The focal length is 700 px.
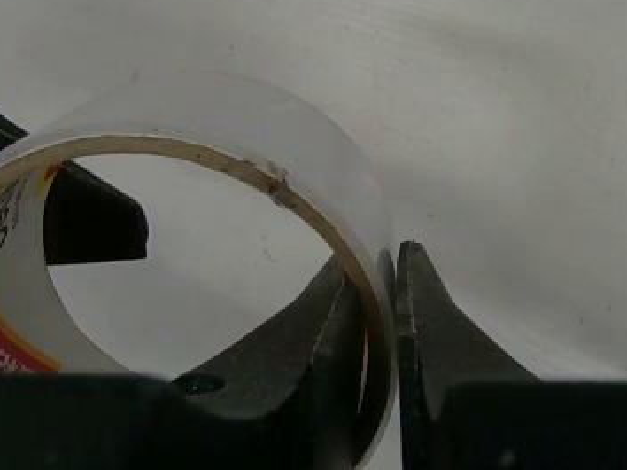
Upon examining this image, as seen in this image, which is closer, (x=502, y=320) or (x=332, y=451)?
(x=332, y=451)

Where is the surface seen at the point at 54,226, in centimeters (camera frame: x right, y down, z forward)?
(-6.4, -0.3, 18.5)

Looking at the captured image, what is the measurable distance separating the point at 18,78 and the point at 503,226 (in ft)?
0.894

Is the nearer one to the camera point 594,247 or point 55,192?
point 55,192

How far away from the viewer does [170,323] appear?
323 millimetres

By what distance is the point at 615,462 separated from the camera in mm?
31

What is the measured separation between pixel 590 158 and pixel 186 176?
17.6 centimetres

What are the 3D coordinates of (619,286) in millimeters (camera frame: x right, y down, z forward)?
(99, 17, 217)

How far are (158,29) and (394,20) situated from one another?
0.122 meters

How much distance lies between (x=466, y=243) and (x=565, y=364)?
0.053 meters

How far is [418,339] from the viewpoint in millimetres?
93

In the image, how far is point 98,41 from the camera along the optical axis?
13.65 inches

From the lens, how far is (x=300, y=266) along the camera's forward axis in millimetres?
285

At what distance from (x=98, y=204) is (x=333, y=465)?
0.347 ft

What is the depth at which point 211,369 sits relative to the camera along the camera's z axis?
8.5 cm

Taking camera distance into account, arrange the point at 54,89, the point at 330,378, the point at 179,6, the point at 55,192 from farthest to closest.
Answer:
the point at 54,89 > the point at 179,6 > the point at 55,192 > the point at 330,378

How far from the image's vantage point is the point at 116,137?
11.3 cm

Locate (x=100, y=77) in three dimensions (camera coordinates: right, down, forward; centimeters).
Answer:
(-10.2, -7.6, 34.6)

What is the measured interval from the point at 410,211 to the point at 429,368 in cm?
17.9

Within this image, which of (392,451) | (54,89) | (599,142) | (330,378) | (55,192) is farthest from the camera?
(54,89)

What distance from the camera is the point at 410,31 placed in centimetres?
25.5

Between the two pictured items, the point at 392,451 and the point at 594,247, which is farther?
the point at 392,451

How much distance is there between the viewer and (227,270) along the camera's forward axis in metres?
0.305
